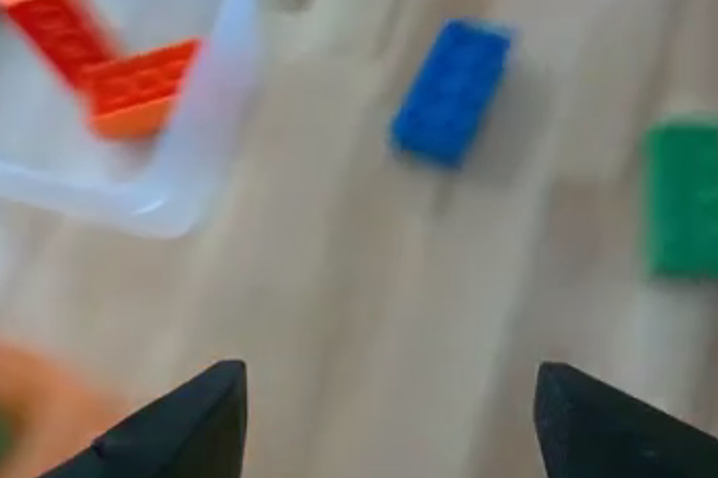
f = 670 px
Input: what in-plane offset gets the end effector aligned with the small blue studded plastic brick at (441, 118) in the wrist cam view
A: left: 3.2 centimetres and down: 2.3 centimetres
B: left: 3.2 centimetres and up: 2.3 centimetres
C: right: 3.2 centimetres and down: 2.3 centimetres
D: right: 3.2 centimetres and up: 2.3 centimetres
Output: D
Input: Find: distance between gripper tips and the green block at (696, 202).
A: 40.2 centimetres
B: 80.9 centimetres
C: 162.8 centimetres
D: 20.0 centimetres
Output: D
Input: In the direction the gripper is pointing, how far off is the small blue studded plastic brick at (441, 118)?
A: 19.6 centimetres
B: 74.6 centimetres
C: 38.3 centimetres
D: 10.1 centimetres
Output: A
